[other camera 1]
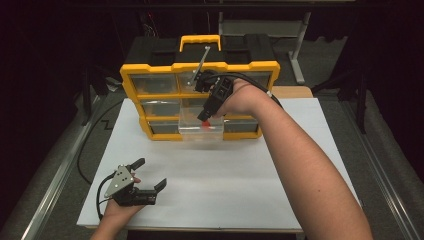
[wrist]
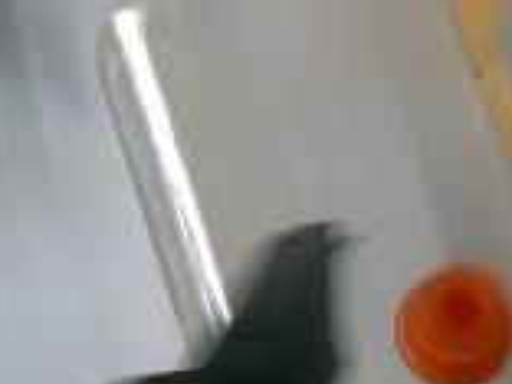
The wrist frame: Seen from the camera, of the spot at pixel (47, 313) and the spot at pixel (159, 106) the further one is the spot at pixel (47, 313).
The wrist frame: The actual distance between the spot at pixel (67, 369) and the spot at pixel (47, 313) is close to 2.6 centimeters.
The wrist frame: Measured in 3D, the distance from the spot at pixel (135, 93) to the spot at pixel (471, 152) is 20.5 centimeters.
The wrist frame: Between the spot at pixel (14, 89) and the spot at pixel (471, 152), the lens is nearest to the spot at pixel (471, 152).
